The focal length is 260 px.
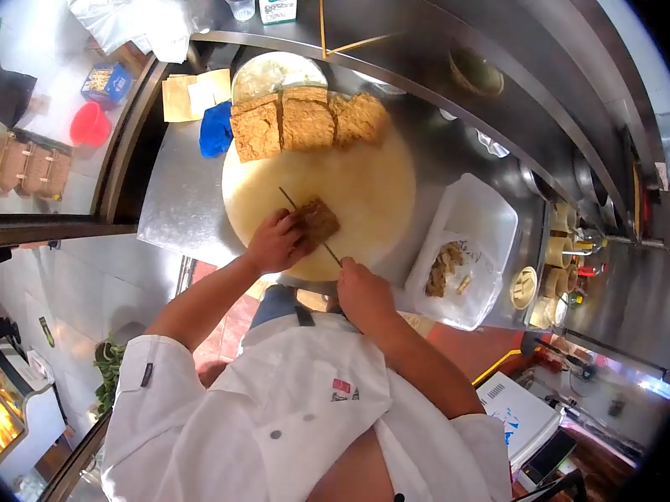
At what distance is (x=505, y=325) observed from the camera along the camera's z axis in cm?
89.0

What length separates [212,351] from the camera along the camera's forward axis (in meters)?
1.506

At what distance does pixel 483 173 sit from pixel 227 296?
3.095ft

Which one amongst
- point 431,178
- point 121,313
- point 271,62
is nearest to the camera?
point 271,62

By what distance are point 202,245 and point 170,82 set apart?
0.462 m

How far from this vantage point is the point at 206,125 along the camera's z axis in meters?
0.547

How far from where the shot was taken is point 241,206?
54.5 cm

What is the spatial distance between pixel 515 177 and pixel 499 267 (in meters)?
0.436

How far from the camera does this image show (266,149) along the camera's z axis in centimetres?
51.0

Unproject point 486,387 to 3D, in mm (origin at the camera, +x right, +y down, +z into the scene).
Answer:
(1390, 1242, 1788)

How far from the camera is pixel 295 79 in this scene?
568 mm

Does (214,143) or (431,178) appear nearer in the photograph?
(214,143)

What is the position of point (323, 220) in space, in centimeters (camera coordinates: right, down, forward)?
(-2.5, -6.9, 57.3)

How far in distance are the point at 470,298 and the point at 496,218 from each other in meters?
0.259

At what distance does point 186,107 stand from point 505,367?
3.018 metres

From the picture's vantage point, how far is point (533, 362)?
201.7 centimetres

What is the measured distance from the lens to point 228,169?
0.526m

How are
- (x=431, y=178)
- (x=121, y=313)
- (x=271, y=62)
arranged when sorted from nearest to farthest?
(x=271, y=62), (x=431, y=178), (x=121, y=313)

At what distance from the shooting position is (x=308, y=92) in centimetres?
50.8

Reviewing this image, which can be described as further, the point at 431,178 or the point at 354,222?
the point at 431,178

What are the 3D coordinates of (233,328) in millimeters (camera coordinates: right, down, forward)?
(-629, 495, 1469)

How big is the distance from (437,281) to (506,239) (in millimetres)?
264
